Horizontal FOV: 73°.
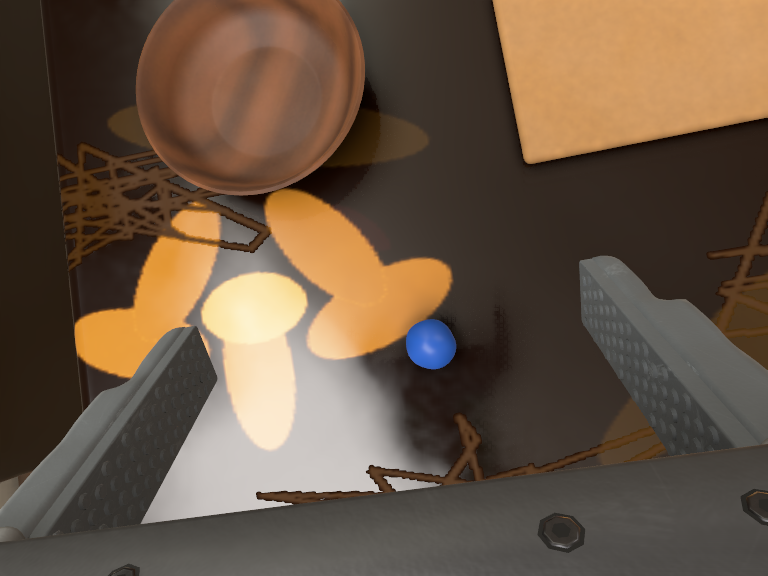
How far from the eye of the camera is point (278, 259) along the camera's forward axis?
0.974ft

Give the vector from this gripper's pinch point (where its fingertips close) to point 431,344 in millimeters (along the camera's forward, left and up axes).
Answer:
(105, -23, -18)

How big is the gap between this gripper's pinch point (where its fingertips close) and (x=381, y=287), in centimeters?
13.7

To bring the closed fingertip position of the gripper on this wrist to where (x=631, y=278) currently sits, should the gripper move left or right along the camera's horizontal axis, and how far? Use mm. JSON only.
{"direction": "right", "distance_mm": 59}

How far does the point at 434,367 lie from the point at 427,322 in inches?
0.92

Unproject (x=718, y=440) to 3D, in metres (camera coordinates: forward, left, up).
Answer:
(0.081, -0.052, -0.024)

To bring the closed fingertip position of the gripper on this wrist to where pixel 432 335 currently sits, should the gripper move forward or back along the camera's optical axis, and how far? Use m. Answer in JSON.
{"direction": "forward", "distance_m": 0.107}

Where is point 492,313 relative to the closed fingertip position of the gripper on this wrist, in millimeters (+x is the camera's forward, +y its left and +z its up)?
(128, -58, -3)

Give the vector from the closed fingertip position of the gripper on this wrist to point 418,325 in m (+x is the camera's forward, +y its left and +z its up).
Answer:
(0.115, -0.017, -0.009)

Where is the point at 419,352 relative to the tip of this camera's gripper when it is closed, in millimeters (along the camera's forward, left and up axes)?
(108, -17, -22)

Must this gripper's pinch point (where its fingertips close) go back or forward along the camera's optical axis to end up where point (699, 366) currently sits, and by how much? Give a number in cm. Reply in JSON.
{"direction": "back", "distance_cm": 6.0}

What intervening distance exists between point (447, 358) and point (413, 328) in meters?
0.02

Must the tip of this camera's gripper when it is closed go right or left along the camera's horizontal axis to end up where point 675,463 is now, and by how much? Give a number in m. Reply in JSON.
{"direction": "right", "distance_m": 0.033}

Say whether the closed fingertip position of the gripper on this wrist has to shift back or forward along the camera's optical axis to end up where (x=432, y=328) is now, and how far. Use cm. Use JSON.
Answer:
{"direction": "forward", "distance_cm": 11.0}

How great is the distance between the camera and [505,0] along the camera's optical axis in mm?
284

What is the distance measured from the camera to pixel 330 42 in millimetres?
288

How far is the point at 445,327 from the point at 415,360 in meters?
0.02

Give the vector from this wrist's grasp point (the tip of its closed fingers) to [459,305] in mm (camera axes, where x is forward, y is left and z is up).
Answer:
(130, -40, 1)

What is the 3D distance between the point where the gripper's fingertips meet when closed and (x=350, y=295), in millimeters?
139

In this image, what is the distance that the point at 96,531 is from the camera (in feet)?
0.22
